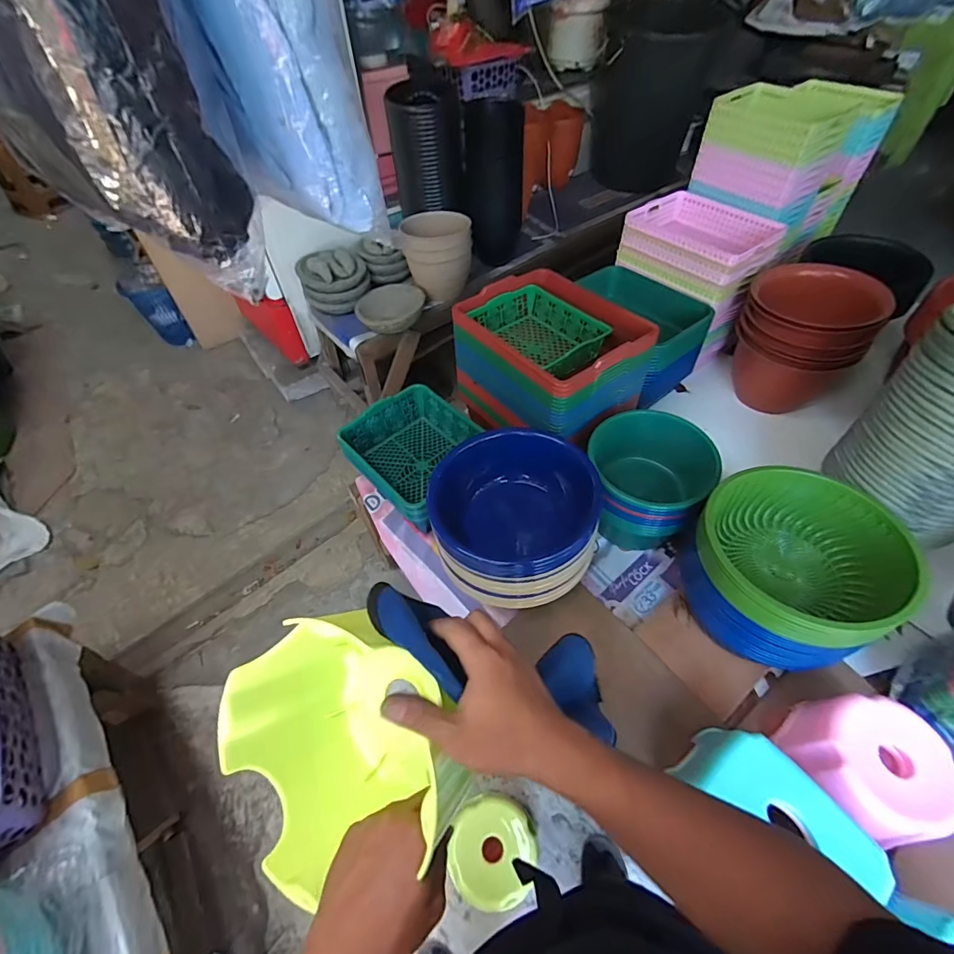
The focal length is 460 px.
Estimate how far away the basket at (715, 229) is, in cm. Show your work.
Endpoints: (638, 207), (775, 254)
True size: about 38.0 cm
Size in pixels = sqrt((775 - 638)^2 + (254 - 207)^2) = 145 px
Depth = focal length * true size / size in pixels = 460 * 38.0 / 145 = 120.6 cm
